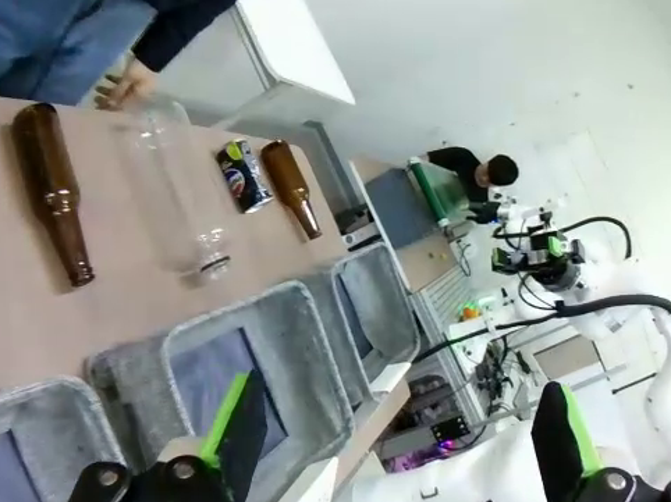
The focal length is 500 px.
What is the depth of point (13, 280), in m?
0.385
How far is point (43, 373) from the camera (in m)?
0.385
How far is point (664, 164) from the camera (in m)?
2.503
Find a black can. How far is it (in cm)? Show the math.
Location: (240, 168)
Edges: (229, 144), (258, 209)
Apparent size = sqrt((258 - 229)**2 + (209 - 144)**2) = 71 px
True size ~ 11.3 cm
Distance = focal length * true size / apparent size = 500 * 11.3 / 71 = 79.6 cm
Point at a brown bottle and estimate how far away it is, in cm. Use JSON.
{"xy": [45, 164], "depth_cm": 41.4}
